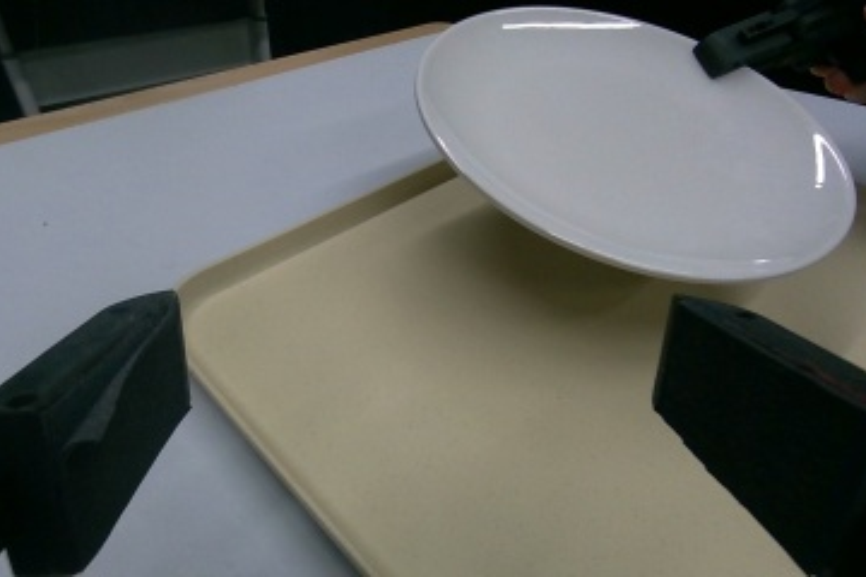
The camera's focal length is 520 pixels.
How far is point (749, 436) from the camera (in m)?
0.07
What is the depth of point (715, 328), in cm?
7.9
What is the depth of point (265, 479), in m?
0.18
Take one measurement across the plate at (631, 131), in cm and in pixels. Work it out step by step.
Physical span ~ 20.3 cm
Opposite edges: (427, 51), (841, 239)
Span in the image = sqrt((841 - 427)**2 + (239 - 51)**2) = 455 px
